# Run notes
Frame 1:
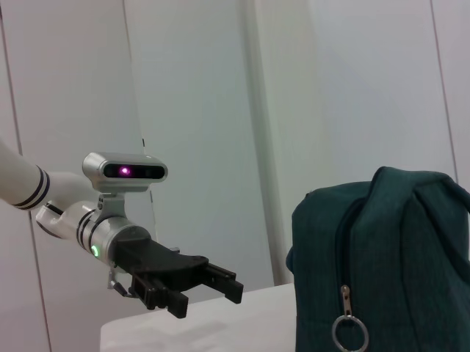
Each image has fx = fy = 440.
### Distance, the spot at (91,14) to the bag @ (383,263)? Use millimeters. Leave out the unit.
1108

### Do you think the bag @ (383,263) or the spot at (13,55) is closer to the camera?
bag @ (383,263)

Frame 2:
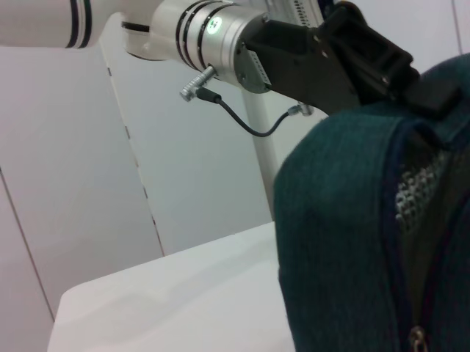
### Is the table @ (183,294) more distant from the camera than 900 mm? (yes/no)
No

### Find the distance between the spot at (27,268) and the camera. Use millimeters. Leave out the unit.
1263

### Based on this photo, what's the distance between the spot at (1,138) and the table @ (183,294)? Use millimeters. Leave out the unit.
856

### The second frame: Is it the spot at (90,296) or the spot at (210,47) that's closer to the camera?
spot at (210,47)

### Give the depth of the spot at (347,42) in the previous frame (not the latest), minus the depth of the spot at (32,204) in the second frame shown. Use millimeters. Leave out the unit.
-355

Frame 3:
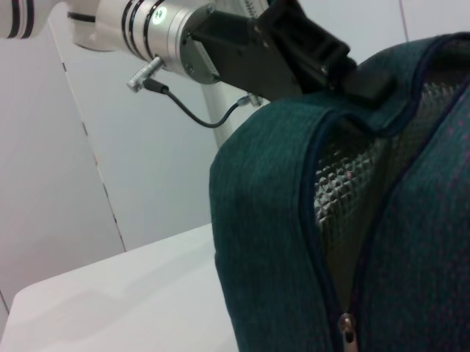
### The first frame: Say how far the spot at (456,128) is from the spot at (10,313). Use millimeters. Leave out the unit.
1265

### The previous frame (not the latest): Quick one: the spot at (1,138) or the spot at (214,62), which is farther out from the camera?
spot at (1,138)

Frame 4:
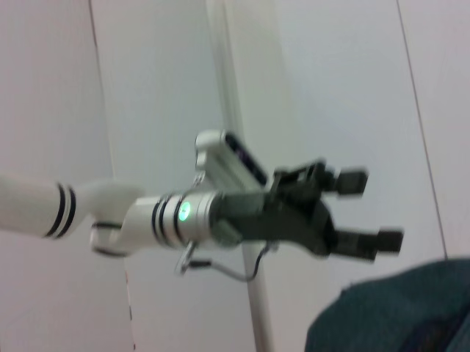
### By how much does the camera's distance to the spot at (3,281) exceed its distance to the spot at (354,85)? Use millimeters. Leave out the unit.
465

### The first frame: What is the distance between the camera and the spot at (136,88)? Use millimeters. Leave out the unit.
1249

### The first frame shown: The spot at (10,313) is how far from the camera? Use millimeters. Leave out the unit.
1305

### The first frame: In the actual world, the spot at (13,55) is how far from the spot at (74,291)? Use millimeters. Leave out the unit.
691

